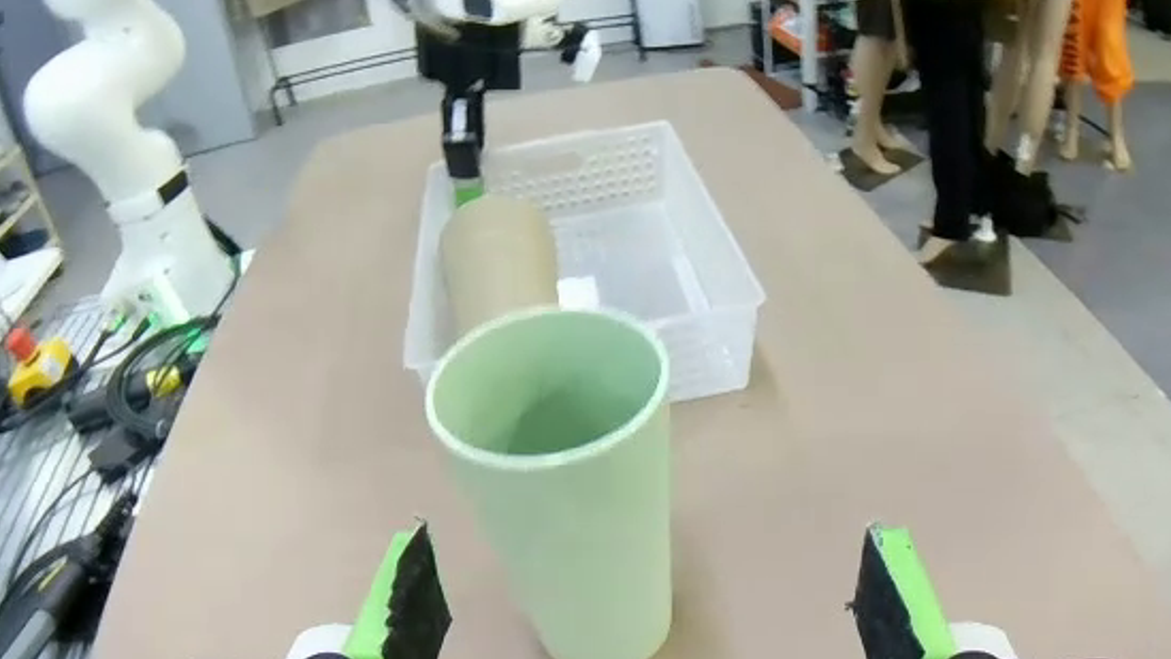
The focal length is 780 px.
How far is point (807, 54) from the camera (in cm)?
289.6
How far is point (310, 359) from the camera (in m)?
0.564
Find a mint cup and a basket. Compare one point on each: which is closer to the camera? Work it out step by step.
Mint cup: pixel (547, 406), depth ≈ 31.8 cm
Basket: pixel (647, 242), depth ≈ 65.1 cm
Depths: 31.8 < 65.1
Closer: mint cup
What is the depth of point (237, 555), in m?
0.407
